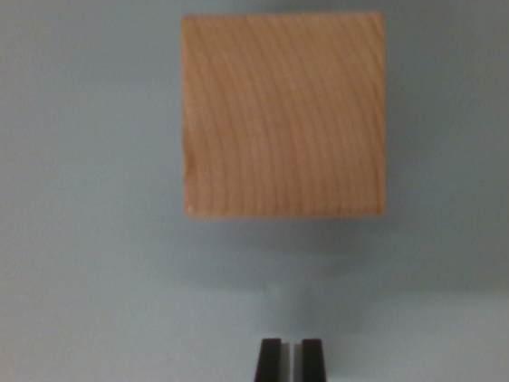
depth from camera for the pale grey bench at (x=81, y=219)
Roughly 16.3 cm.
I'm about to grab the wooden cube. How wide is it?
4.3 cm
